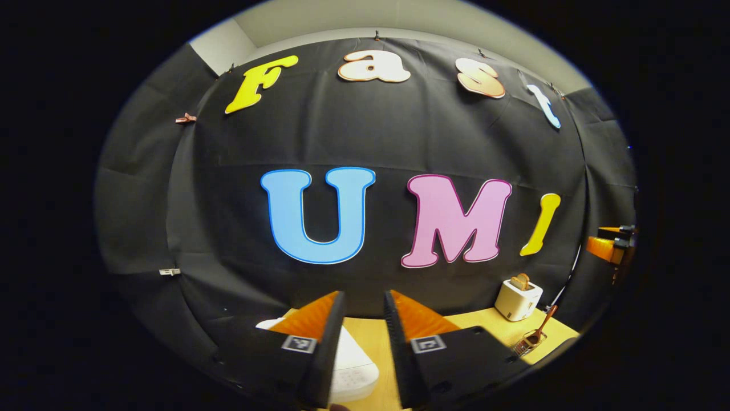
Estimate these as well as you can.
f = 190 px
Q: How far off is the spot at (400, 86) from whoever took this picture? Roughly is fine. Tell me briefly.
A: Around 0.42 metres.
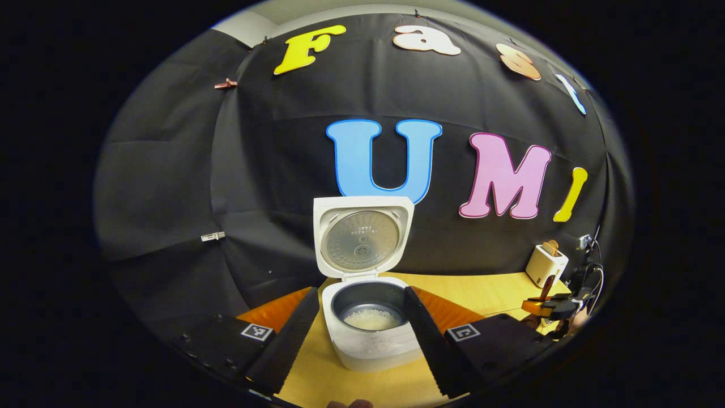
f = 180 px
Q: How far off is the spot at (396, 86) from whoever took this picture? Roughly is fine. Tell me briefly.
A: Around 0.41 metres.
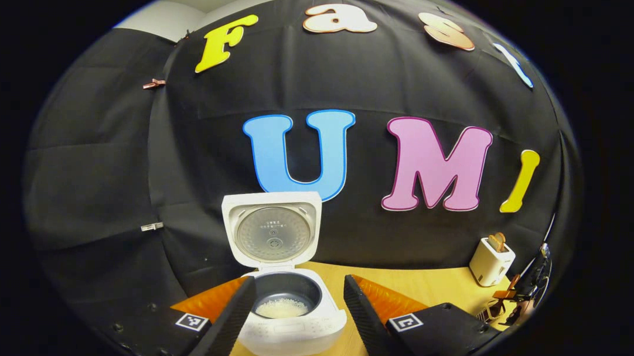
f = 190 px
Q: How far off is the spot at (324, 118) from whoever took this picture? Roughly is fine. Tell me briefly.
A: Around 0.49 metres.
